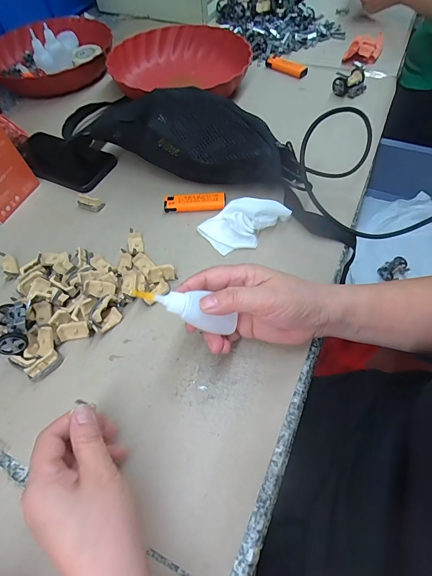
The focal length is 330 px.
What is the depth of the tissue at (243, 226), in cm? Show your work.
Opposite edges: (218, 252), (276, 201)
True size parallel to the image plane: about 9.3 cm
Size in the image = sqrt((276 - 218)^2 + (252 - 201)^2) = 77 px
Depth = focal length * true size / size in the image = 330 * 9.3 / 77 = 39.9 cm
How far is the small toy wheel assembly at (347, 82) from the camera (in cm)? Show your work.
Opposite edges: (353, 63), (353, 98)
True size parallel to the image plane: about 5.7 cm
Size in the image = 98 - 63 = 35 px
Depth = focal length * true size / size in the image = 330 * 5.7 / 35 = 53.7 cm
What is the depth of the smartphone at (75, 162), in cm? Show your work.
Opposite edges: (24, 142), (108, 173)
True size parallel to the image plane: about 13.8 cm
Size in the image = sqrt((108 - 24)^2 + (173 - 142)^2) = 90 px
Depth = focal length * true size / size in the image = 330 * 13.8 / 90 = 50.6 cm
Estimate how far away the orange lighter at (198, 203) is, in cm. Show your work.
Opposite edges: (163, 205), (226, 201)
True size parallel to the image plane: about 8.2 cm
Size in the image = sqrt((226 - 163)^2 + (205 - 201)^2) = 63 px
Depth = focal length * true size / size in the image = 330 * 8.2 / 63 = 43.0 cm
